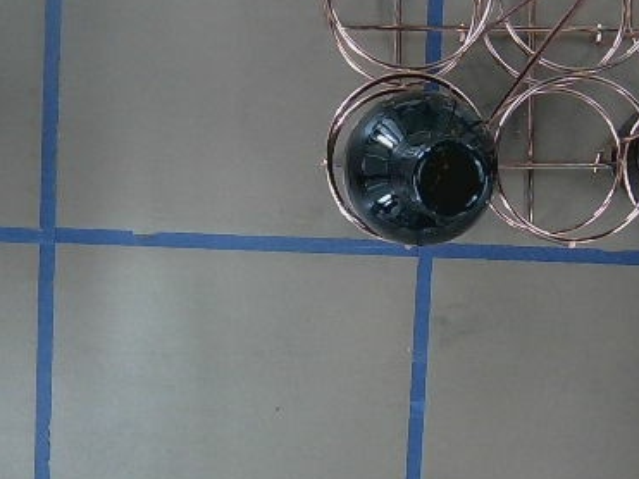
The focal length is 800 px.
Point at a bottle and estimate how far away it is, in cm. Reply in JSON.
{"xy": [419, 157], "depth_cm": 26.7}
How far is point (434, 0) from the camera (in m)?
0.51
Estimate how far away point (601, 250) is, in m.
0.53
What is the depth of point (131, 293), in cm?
51.8
